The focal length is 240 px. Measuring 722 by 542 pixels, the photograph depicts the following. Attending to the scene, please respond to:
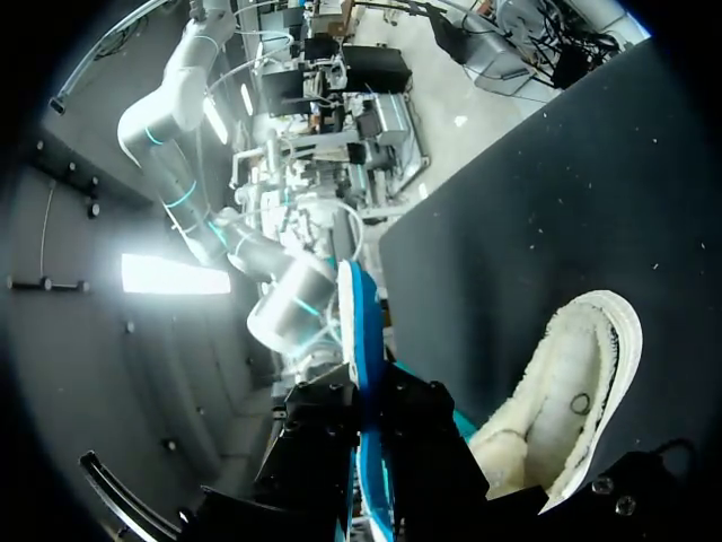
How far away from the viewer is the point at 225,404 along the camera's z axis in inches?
127.25

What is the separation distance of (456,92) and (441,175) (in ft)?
1.988

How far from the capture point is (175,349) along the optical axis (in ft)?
7.732

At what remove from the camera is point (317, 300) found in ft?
1.182

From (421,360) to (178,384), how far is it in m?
3.380

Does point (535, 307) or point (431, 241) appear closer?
point (535, 307)

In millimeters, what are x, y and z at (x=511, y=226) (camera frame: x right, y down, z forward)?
(141, -50, 199)

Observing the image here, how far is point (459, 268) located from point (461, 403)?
231 millimetres

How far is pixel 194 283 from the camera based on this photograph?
2239 mm

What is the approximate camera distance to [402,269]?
54.4cm

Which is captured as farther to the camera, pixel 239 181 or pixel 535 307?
pixel 239 181

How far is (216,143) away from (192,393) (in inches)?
176.13

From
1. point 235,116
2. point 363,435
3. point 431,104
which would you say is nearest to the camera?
point 363,435

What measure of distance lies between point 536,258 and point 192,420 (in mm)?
3865

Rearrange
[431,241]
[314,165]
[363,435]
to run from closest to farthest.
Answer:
[363,435] < [431,241] < [314,165]

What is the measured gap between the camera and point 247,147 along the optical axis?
4.344 meters

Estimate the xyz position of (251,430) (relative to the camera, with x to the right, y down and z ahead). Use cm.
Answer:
(-212.1, 278.9, 332.7)

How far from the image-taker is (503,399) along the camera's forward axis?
0.769ft

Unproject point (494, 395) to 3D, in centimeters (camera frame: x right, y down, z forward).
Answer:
(16.7, 15.4, 25.2)

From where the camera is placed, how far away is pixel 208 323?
3383 mm

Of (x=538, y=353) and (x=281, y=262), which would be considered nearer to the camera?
(x=538, y=353)

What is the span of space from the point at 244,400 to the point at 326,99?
5.161 m

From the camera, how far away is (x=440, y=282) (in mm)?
371
